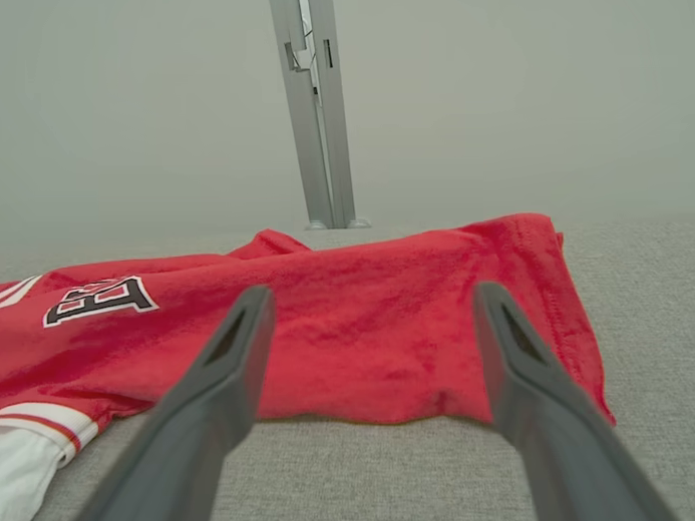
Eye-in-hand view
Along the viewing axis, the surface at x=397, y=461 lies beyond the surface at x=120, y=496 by 6.5in.
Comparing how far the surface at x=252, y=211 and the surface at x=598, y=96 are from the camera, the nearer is the surface at x=598, y=96.
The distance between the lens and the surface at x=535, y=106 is 25.5in.
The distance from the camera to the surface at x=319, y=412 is 9.8in.
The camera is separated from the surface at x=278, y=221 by 31.0in.
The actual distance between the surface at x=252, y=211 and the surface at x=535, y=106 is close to 17.3in.
